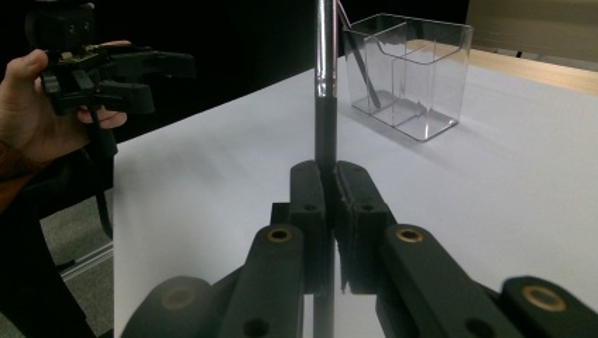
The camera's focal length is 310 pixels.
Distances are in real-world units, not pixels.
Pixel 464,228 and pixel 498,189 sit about 0.054 m from each other.
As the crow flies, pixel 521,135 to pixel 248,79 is 0.671 m.
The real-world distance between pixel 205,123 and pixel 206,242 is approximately 0.241 m.
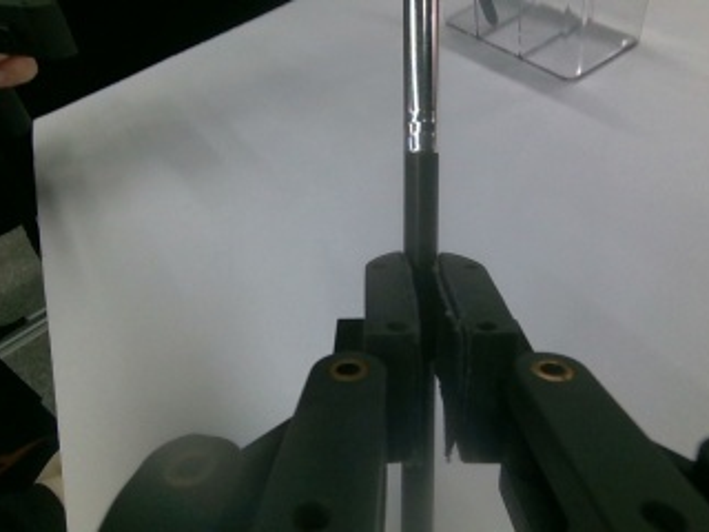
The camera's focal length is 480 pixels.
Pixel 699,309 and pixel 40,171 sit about 0.425 m from each other.
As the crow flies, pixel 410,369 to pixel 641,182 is 0.197 m.
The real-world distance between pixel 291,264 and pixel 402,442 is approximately 0.173 m.
